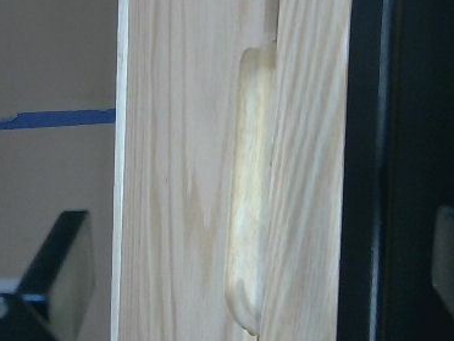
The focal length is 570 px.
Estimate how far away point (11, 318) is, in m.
0.098
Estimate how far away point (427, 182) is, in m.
0.154
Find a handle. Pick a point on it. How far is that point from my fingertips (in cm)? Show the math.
Where the fingertips would meet: pixel (262, 227), depth ≈ 15.9 cm
Handle: pixel (244, 268), depth ≈ 25.8 cm
Ahead = object depth − fingertip depth = 25.8 − 15.9 = 9.9 cm
Right of the fingertips ≈ -0.1 cm
Down from the fingertips ≈ 4.3 cm
Total distance = √(ahead² + right² + down²) = √(9.9² + (-0.1)² + 4.3²) = 10.8 cm
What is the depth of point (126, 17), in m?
0.362
